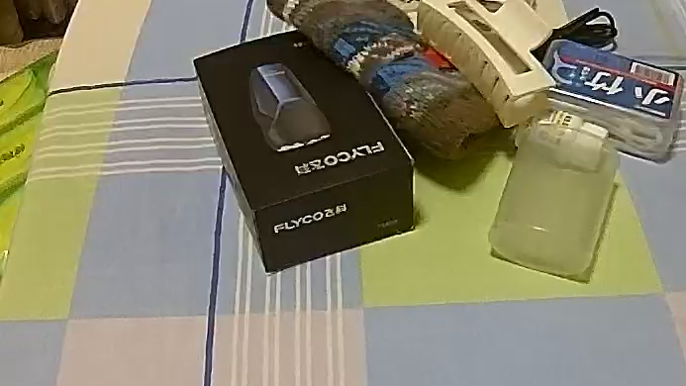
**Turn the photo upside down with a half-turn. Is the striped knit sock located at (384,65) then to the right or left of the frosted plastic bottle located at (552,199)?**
Right

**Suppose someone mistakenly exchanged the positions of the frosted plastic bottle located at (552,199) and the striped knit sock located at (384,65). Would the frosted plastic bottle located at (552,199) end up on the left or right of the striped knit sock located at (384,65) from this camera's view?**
Left

